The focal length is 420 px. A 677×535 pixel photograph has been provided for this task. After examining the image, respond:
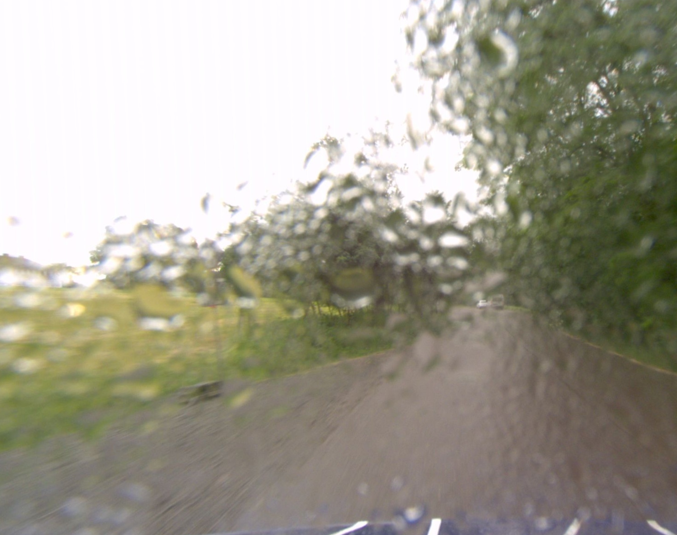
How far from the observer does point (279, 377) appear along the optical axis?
11.4 m

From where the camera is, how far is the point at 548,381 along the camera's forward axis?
785 centimetres

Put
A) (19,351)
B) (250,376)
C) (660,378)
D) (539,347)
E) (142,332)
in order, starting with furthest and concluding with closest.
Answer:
(142,332) → (19,351) → (539,347) → (250,376) → (660,378)

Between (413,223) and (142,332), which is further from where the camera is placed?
(413,223)

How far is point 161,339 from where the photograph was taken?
17.4 meters

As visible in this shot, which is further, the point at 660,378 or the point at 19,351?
the point at 19,351

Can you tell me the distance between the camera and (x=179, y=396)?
805 centimetres

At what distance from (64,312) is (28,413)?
68.7 ft

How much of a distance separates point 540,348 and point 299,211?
10.4 meters

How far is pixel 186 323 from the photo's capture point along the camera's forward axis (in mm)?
24876

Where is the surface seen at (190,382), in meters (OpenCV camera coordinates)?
(-3.14, 2.60, 10.25)

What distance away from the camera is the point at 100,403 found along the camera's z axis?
8310 mm

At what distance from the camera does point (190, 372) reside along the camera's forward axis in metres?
11.4

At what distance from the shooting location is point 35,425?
6.95 metres

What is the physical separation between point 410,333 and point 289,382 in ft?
40.1

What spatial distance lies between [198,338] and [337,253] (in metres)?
6.34

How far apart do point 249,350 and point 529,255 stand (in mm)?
15957

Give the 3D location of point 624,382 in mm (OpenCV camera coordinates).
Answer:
(5748, 2272, 7246)

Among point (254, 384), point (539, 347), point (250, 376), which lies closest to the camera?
point (254, 384)

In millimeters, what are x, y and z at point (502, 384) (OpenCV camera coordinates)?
(3393, 2384, 7990)

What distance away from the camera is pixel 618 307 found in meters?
10.4

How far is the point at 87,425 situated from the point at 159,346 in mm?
8350
